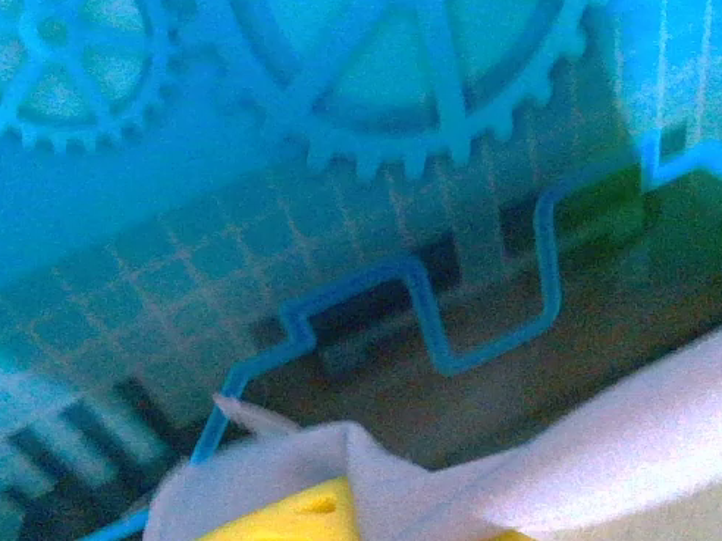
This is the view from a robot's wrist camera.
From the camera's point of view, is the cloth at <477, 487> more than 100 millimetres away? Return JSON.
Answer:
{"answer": false}
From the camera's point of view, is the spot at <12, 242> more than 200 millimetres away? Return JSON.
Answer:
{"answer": true}
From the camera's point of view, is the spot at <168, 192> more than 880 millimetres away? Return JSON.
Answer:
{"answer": false}
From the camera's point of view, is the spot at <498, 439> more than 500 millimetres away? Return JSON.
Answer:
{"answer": true}
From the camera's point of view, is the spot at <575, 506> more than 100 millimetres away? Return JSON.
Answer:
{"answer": false}
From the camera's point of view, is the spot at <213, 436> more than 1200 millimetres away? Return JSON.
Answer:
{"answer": false}
